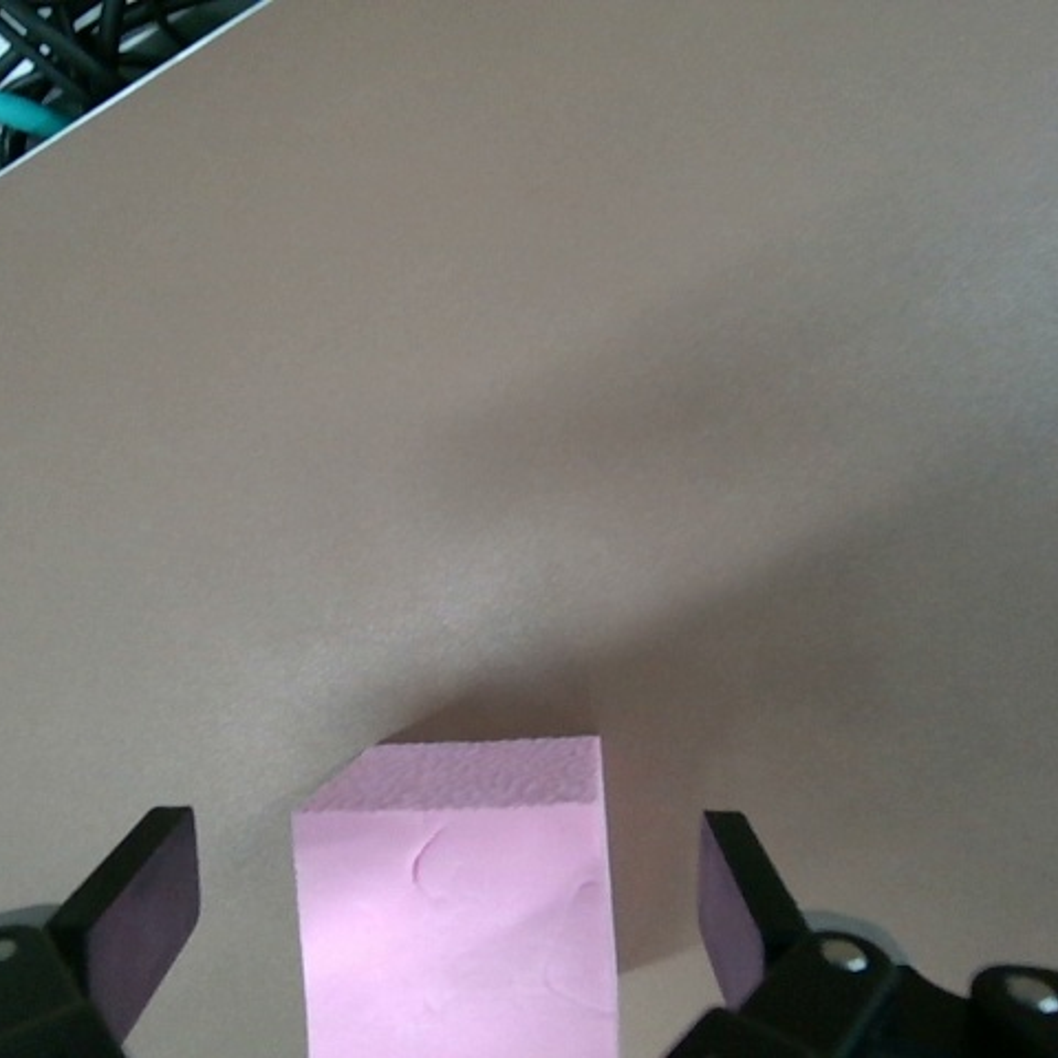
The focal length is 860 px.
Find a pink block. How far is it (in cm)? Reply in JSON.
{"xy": [452, 858], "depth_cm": 16.3}
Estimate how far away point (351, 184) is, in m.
0.23
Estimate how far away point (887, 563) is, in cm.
20.9
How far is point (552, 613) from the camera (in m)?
0.22
